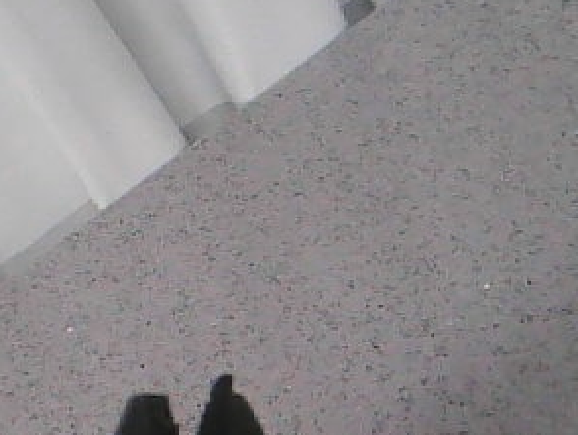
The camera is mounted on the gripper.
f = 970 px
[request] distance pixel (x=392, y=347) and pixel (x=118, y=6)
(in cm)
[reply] 23.7
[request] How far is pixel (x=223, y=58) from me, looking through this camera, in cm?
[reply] 57.9
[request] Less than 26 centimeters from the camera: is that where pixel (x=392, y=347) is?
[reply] no
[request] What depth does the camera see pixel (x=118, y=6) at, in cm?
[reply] 53.3
